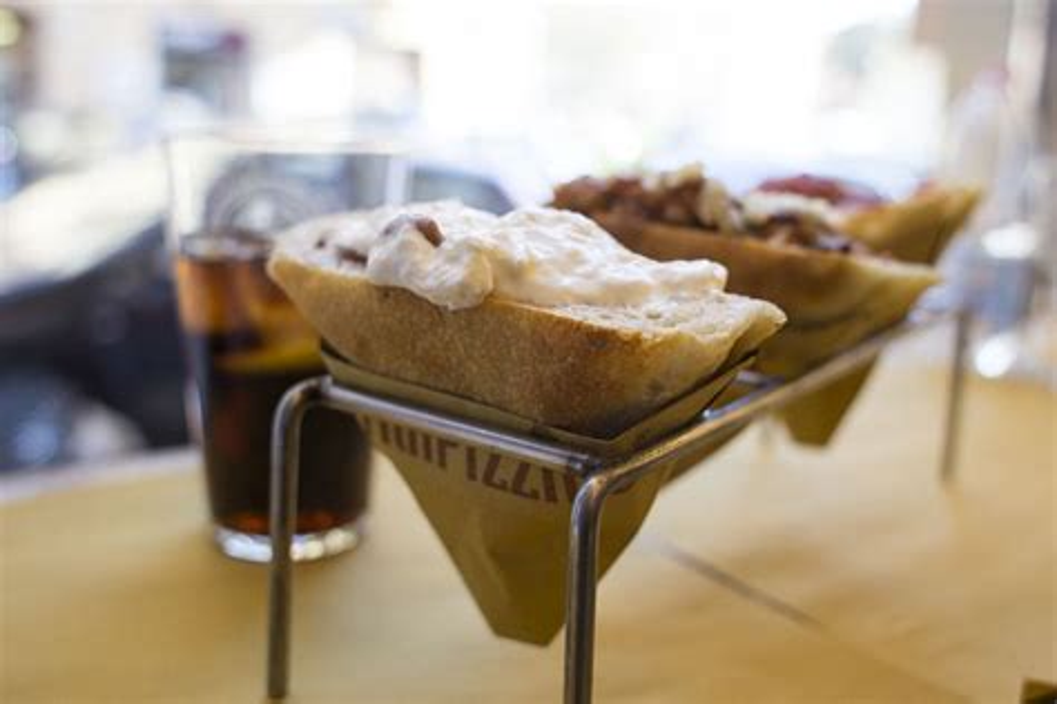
Depth reading at the second sandwich in cone? (Unit: inches) Format: JSON
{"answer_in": 19.4}
Depth reading at the drinking glass? (Unit: inches) Format: JSON
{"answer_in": 20.3}
Depth reading at the shredded meat at column 692, row 212? (Unit: inches) Format: JSON
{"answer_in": 19.7}
Depth reading at the toasted bread wedge at column 529, row 344? (Unit: inches) Format: JSON
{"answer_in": 15.5}
Depth reading at the dark cola drink? (Unit: inches) Format: JSON
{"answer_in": 20.5}
Depth reading at the brown paper wrapper at column 516, row 497? (Unit: inches) Format: JSON
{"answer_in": 16.3}
